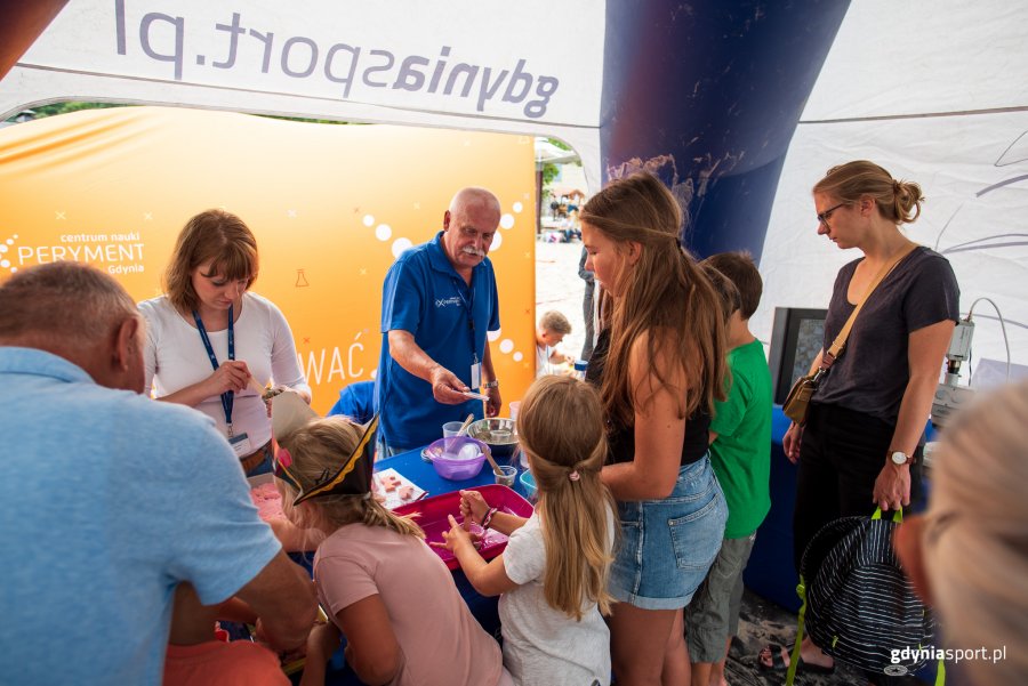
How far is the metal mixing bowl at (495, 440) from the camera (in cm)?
252.9
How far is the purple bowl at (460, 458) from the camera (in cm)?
223.8
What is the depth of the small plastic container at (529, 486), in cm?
211.9
